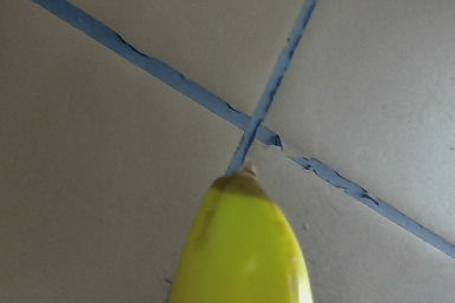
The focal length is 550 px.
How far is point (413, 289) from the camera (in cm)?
46.7
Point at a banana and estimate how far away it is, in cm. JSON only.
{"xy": [241, 302], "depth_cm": 13.0}
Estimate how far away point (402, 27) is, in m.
0.425
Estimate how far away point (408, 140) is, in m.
0.443
